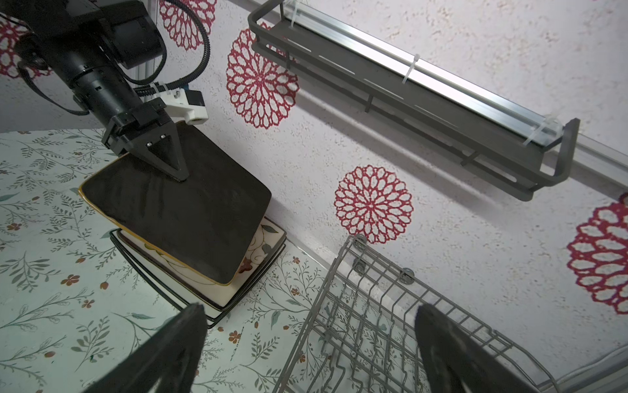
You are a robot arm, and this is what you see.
### How far left or right should I steer the arm to line up with the dish rack @ [356, 349]? Give it in m. Round it. Return JSON. Use signs: + is right.
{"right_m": 0.08}

### Tool tip moves 0.1 m along its heading. Still short of the dish rack @ [356, 349] afterwards? Return JSON.
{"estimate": true}

### To aim straight at the dish rack @ [356, 349], how far up or down in the end effector's frame should the gripper travel? Give it in m. Round it. Return JSON. Positive means up.
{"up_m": -0.32}

